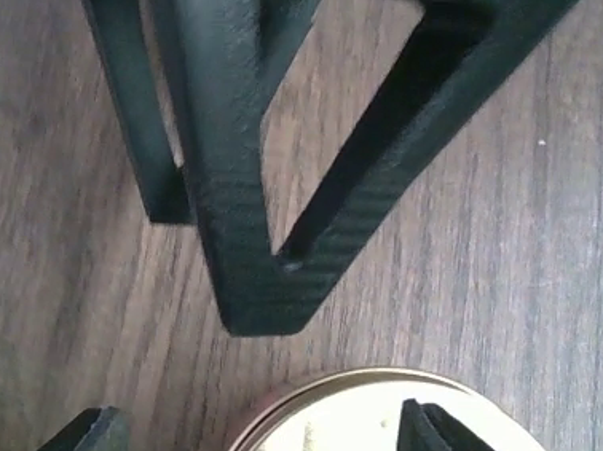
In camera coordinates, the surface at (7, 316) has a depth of 19.6 centimeters.
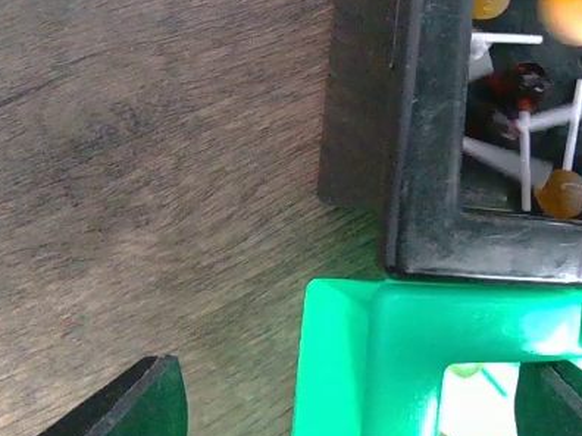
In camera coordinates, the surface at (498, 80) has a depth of 16.0 centimeters.
